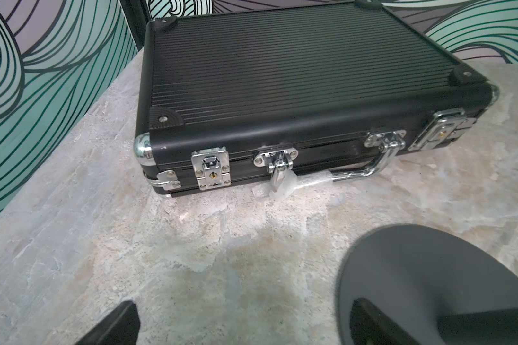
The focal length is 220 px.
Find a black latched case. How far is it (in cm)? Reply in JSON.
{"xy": [308, 89], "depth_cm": 18.2}
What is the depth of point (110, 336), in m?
0.074
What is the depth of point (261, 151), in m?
0.166
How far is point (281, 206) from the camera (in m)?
0.193
